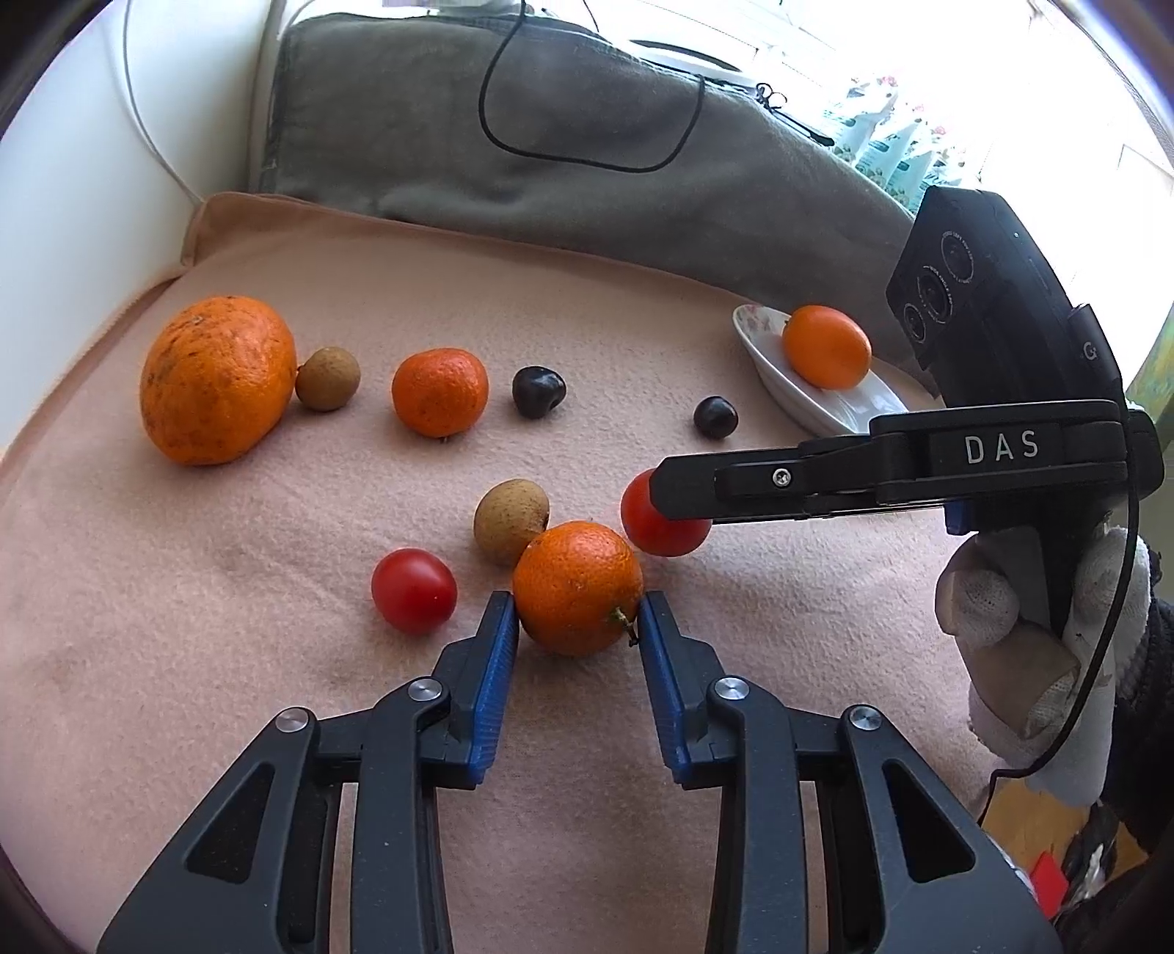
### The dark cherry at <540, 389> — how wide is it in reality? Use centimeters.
roughly 2.4 cm

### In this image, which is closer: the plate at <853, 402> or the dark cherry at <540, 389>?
Pretty sure it's the dark cherry.

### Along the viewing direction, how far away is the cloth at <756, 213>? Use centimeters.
Depth: 30.4 cm.

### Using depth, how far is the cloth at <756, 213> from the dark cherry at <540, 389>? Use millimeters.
Looks like 267 mm.

